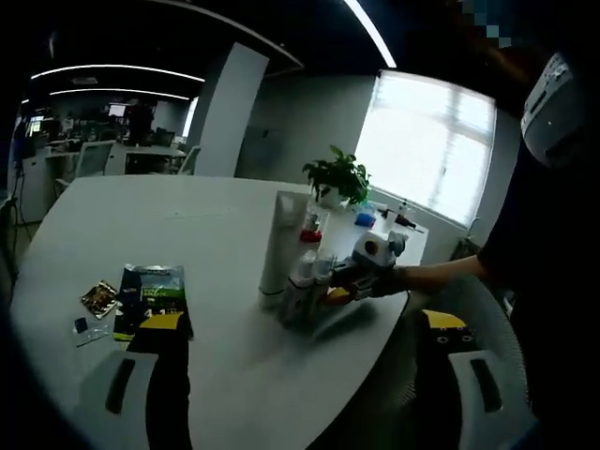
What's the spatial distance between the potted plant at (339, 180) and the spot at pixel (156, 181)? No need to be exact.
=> 95 cm
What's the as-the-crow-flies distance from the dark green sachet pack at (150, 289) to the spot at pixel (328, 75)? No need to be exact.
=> 363 cm
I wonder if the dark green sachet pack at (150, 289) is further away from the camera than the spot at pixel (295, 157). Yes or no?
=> No
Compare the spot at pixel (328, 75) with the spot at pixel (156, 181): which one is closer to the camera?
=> The spot at pixel (156, 181)
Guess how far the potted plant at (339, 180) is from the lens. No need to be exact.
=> 106 cm
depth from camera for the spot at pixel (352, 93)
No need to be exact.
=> 247 cm
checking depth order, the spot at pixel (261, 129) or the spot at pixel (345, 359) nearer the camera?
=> The spot at pixel (345, 359)
